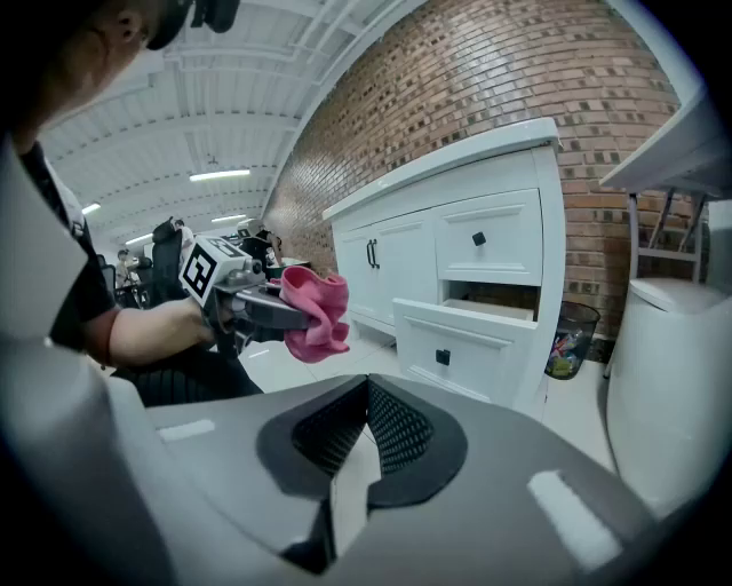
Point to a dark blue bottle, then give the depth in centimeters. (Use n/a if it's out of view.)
n/a
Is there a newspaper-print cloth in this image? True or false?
False
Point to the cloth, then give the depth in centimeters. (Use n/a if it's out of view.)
318,308, 18 cm
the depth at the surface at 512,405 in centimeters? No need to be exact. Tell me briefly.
Looks like 23 cm.
